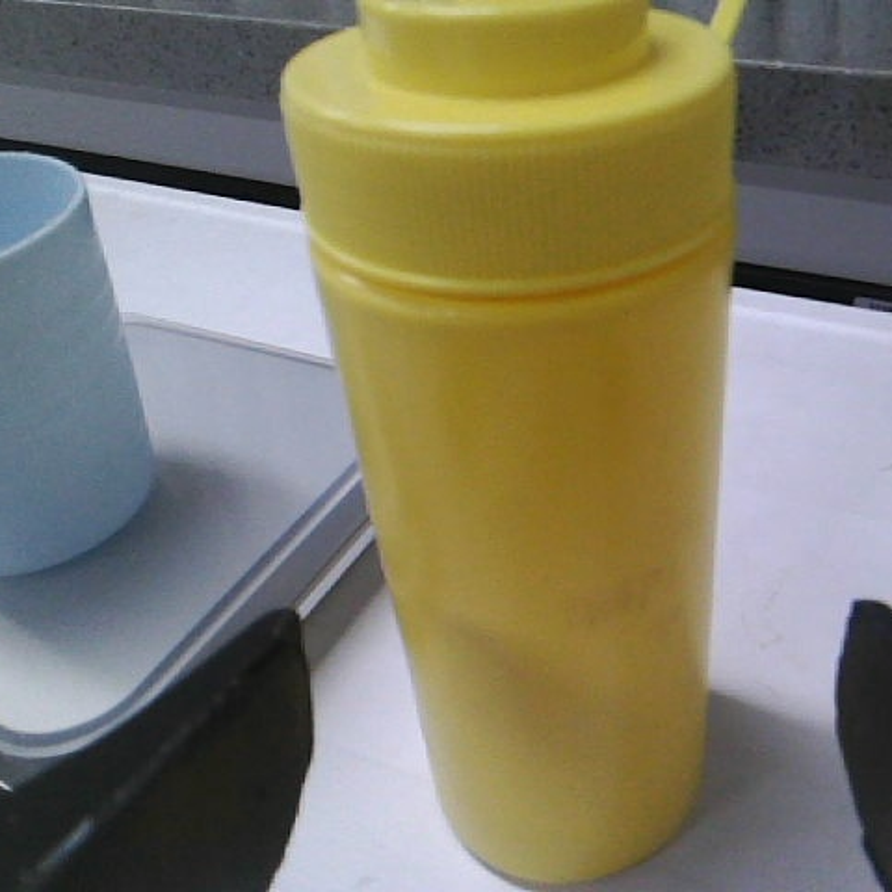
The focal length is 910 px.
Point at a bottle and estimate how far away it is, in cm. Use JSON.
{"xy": [513, 162], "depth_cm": 10.5}
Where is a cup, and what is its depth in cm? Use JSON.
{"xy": [67, 454], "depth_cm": 21.0}
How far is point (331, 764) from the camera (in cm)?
22.1
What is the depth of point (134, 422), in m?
0.232
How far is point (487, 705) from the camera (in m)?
0.163
